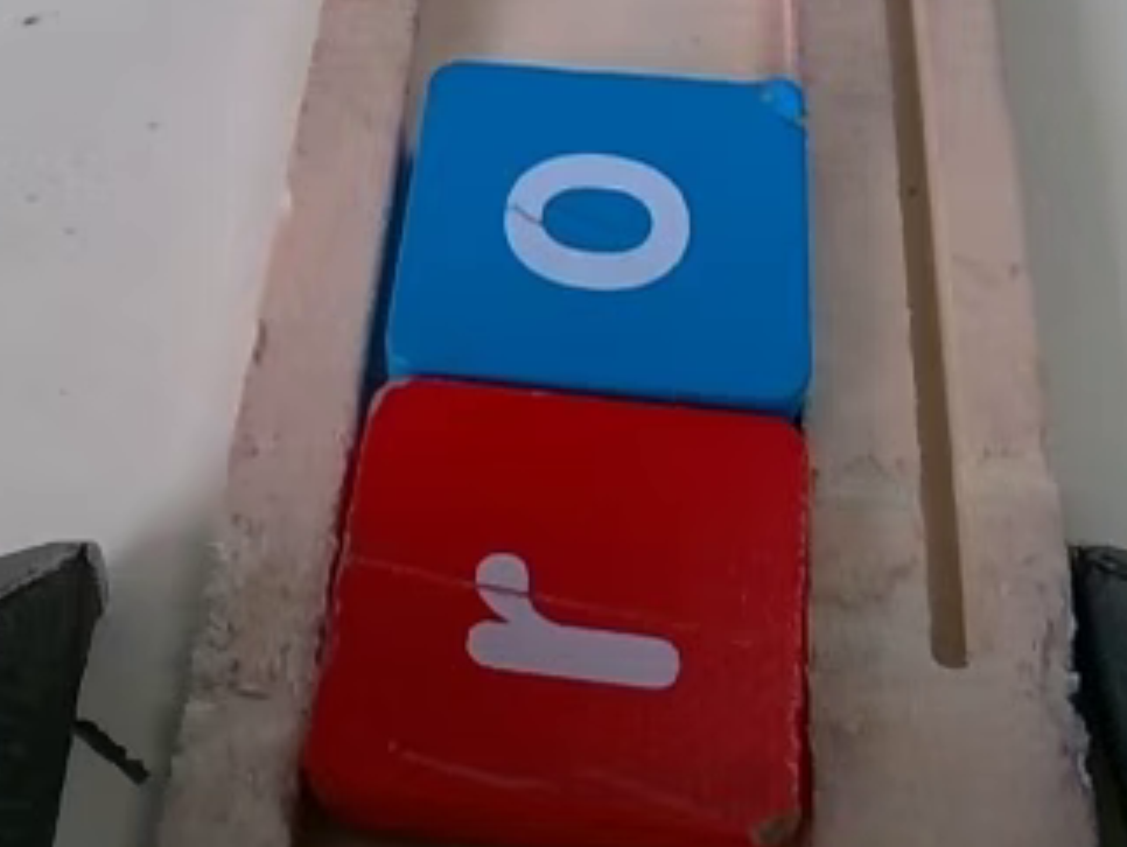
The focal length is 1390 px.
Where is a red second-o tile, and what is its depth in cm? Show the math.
Position in the image: (565, 670)
Opposite edges: (334, 597), (804, 652)
Apparent size = sqrt((804 - 334)^2 + (652 - 597)^2) = 473 px
True size: about 3.0 cm
Distance from the camera = focal length * true size / apparent size = 1390 * 3.0 / 473 = 8.8 cm
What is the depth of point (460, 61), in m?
0.11
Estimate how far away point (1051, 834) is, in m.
0.09
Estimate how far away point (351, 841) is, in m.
0.09
